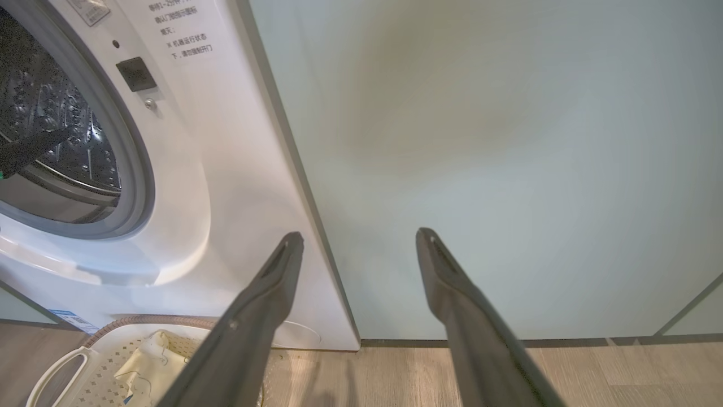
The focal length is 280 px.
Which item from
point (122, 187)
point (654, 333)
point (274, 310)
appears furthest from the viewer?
point (654, 333)

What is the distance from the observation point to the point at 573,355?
0.449 metres

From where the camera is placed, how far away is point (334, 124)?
0.646 feet

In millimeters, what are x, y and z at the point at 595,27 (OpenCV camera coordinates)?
(130, -99, 146)

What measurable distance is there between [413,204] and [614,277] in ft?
0.817

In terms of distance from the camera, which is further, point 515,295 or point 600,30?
point 515,295

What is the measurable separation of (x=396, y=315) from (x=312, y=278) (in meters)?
0.129

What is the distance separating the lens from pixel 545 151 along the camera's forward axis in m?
0.199

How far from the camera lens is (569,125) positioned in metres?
0.184

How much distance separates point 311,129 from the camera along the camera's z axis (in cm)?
20.1

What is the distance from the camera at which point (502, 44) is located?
0.156 m

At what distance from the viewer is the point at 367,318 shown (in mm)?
385

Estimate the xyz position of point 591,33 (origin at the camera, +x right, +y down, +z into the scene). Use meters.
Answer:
(0.130, -0.097, 0.148)

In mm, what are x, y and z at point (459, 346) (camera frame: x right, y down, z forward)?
(26, 37, 72)

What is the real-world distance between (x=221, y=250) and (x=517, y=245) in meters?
0.312

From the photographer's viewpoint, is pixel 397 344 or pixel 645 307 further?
pixel 397 344

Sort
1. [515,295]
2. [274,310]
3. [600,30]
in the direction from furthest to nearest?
[515,295] → [600,30] → [274,310]

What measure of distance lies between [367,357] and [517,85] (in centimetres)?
47.9

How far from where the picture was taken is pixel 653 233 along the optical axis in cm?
24.6

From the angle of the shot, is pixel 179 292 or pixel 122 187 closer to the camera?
pixel 122 187

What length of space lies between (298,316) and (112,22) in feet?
1.230

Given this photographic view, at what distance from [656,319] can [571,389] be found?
16.6cm

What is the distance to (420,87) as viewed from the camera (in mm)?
175
